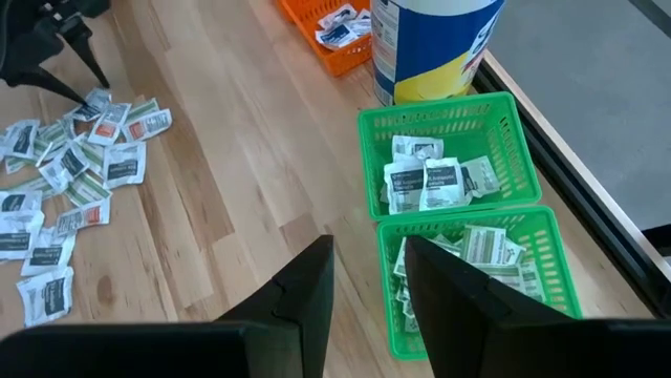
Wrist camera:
[request] To keep the white antiseptic packet near 404,172 from colliding with the white printed packet near 45,290, which sideways direction in the image should it not be moved, right or left?
A. right B. left
[reply] B. left
[request] Turned upside down by a half turn, would the image show the white printed packet near 45,290 in its left half?
A. no B. yes
[reply] A. no
[request] Suppose the image is mirrored top-to-bottom; is the white antiseptic packet near 404,172 then positioned higher in it than the white printed packet near 45,290?
A. yes B. no
[reply] B. no
[request] Suppose you tipped the photo onto its side so its top edge faced right. Which of the white printed packet near 45,290 or the white antiseptic packet near 404,172 would sit nearer the left edge?
A. the white printed packet B. the white antiseptic packet
[reply] A. the white printed packet
